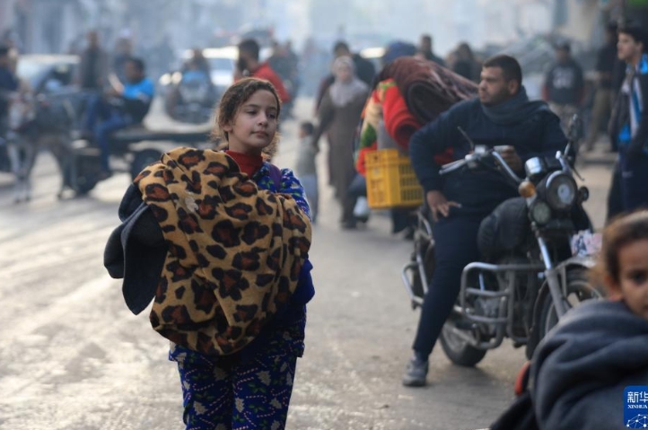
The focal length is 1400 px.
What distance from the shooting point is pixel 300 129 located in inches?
581

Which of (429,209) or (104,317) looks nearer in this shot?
(429,209)

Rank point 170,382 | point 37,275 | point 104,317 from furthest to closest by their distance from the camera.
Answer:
point 37,275 → point 104,317 → point 170,382

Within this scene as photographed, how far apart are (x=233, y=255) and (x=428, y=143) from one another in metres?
3.29

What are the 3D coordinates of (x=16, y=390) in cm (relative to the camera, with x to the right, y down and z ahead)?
(-152, 86, 694)

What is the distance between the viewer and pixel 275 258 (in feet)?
13.1

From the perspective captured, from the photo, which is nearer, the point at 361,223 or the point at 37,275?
the point at 37,275

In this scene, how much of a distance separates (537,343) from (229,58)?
3332cm

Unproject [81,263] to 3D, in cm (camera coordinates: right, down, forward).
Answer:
(-202, 40, 1171)

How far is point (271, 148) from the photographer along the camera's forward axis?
4.47 m

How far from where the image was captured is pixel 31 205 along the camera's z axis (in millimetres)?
16511

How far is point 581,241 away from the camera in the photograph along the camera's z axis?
20.6ft

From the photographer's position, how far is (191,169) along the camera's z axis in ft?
13.0

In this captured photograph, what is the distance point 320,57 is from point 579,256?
164 ft

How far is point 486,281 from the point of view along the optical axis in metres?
6.97

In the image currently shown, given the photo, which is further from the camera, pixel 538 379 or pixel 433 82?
pixel 433 82

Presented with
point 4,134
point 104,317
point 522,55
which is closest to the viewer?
point 104,317

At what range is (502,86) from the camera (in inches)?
267

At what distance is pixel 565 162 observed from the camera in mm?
6531

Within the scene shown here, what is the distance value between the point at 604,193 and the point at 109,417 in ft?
39.1

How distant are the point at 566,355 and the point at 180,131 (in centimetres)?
1479

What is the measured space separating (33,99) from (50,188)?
2.13 metres

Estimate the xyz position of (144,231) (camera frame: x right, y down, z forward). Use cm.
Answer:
(-50, 5, 395)
